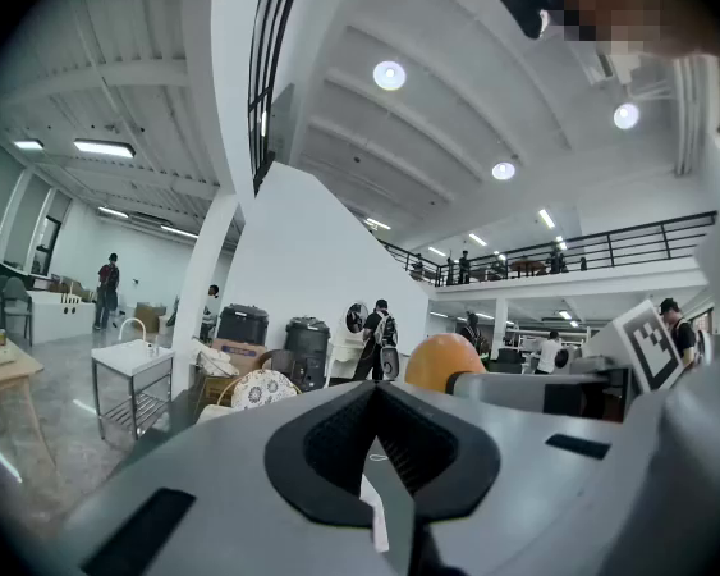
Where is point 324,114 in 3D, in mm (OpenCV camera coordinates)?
(-990, -4566, 4067)

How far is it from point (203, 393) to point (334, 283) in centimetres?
235.5

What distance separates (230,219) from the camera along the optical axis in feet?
6.563

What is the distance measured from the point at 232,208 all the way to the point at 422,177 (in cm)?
552.2

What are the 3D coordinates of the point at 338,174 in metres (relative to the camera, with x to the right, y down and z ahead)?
(-0.771, -3.891, 6.091)

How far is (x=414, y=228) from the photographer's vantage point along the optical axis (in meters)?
7.863

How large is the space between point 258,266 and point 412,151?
5.073 metres

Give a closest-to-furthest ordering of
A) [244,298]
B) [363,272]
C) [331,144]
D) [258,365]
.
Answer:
1. [258,365]
2. [244,298]
3. [363,272]
4. [331,144]

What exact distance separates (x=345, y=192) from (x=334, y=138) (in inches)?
91.40

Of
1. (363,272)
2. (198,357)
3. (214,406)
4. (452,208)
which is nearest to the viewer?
(214,406)

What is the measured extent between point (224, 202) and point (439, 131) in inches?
200.91

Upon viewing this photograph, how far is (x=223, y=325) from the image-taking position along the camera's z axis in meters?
1.934

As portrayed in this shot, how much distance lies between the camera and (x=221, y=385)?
1.679m

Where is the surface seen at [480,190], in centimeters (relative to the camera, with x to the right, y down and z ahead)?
(380.6, -315.3, 515.7)

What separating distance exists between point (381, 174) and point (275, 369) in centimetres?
614.6

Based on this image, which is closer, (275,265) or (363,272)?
(275,265)

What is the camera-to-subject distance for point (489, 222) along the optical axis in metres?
5.065

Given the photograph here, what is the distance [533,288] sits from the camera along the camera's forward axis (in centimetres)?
332.2

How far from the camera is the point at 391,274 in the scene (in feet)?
12.260

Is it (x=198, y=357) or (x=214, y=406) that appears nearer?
(x=214, y=406)

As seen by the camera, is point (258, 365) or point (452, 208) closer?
point (258, 365)

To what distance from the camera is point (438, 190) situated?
569.5 cm

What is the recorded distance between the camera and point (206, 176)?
196.1 centimetres
